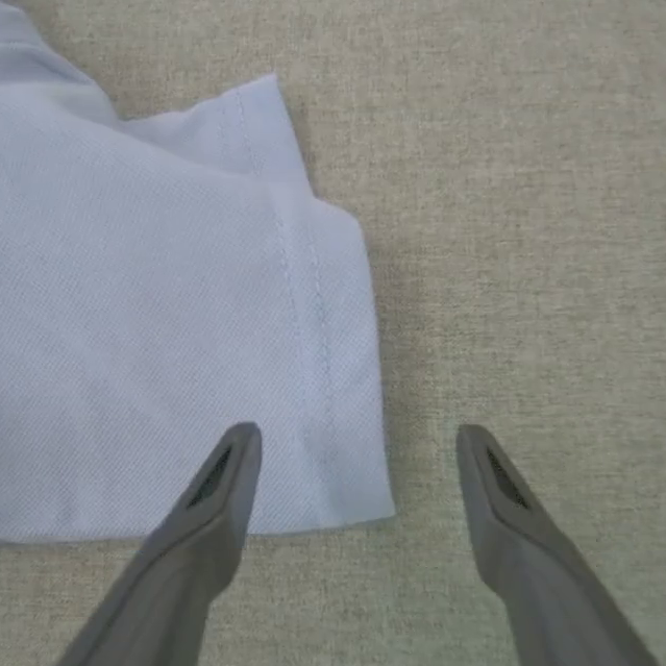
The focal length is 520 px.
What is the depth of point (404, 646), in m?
0.120
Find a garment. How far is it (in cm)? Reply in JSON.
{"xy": [26, 285], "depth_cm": 12.5}
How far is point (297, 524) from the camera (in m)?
0.123
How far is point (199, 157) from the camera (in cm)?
14.6
